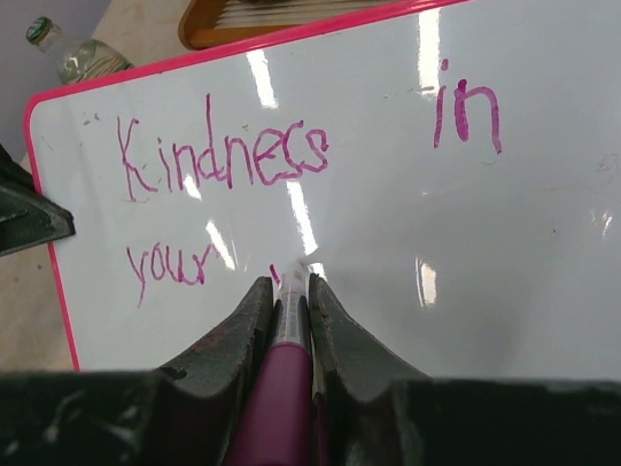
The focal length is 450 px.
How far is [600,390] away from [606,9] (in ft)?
0.502

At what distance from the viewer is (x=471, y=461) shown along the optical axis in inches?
1.21

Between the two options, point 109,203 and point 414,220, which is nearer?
point 414,220

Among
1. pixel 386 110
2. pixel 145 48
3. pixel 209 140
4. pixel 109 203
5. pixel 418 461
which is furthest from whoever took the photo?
pixel 145 48

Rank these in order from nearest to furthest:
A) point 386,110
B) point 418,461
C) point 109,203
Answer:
point 418,461 → point 386,110 → point 109,203

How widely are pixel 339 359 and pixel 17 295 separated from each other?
0.598 meters

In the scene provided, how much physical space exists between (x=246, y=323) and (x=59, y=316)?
0.483m

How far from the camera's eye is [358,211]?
0.198 metres

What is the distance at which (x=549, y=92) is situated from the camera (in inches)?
6.05

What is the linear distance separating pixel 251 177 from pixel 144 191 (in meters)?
0.079

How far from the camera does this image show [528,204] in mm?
164

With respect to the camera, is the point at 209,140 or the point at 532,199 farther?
the point at 209,140

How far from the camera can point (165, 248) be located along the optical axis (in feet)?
0.865

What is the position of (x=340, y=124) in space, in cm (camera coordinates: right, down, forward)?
(1.3, -4.7, 19.4)

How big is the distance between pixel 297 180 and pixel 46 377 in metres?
0.180

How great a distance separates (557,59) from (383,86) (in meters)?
0.062

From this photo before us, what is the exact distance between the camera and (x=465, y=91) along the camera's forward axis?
0.547 ft

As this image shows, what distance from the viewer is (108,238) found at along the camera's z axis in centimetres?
28.7

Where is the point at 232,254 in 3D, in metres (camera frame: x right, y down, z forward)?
(-0.042, 0.011, 0.239)

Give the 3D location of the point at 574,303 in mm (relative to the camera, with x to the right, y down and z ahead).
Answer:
(96, 26, 163)

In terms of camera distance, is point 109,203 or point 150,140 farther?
point 109,203

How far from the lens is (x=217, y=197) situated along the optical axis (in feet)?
0.777

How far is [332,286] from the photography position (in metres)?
0.213
